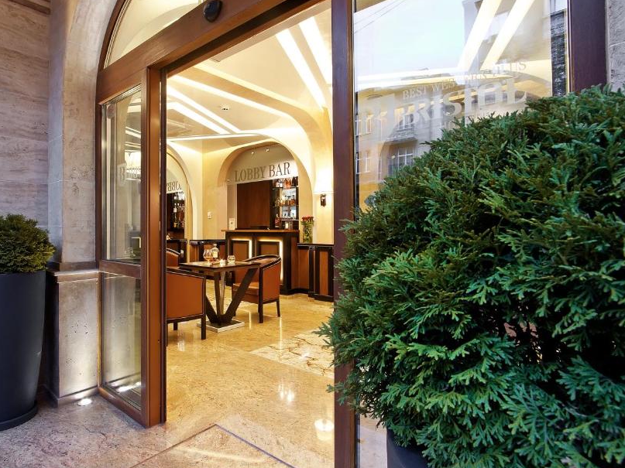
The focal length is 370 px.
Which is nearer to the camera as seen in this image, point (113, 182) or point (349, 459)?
point (349, 459)

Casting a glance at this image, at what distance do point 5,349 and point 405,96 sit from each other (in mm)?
2920

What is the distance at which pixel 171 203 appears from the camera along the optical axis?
13372 mm

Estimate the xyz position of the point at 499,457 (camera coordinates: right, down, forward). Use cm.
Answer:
(28, 34, 58)

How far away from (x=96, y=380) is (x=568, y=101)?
3578mm

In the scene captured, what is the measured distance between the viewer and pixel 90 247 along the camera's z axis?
9.97 feet

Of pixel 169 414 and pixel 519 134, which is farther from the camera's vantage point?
pixel 169 414

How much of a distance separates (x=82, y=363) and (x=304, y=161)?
6264 mm

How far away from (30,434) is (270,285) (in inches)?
138

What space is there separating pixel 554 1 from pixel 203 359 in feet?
12.8

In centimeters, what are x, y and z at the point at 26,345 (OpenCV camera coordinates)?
(-204, 80, 246)

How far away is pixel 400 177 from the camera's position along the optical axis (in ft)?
2.82

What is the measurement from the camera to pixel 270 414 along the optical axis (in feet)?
9.06

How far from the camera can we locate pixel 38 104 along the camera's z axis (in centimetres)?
303

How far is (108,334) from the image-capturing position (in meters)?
3.00

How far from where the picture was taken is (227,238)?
9136 millimetres

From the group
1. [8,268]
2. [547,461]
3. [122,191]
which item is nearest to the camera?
[547,461]

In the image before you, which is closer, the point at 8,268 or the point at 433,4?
the point at 433,4

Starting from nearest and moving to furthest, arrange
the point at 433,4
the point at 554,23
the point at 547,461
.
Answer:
the point at 547,461 < the point at 554,23 < the point at 433,4

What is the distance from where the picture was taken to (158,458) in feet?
7.09

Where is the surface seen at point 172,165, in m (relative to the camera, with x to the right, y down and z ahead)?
(-4.40, -2.15, 11.12)

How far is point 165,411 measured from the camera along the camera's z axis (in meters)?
2.59

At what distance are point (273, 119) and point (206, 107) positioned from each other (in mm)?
1394
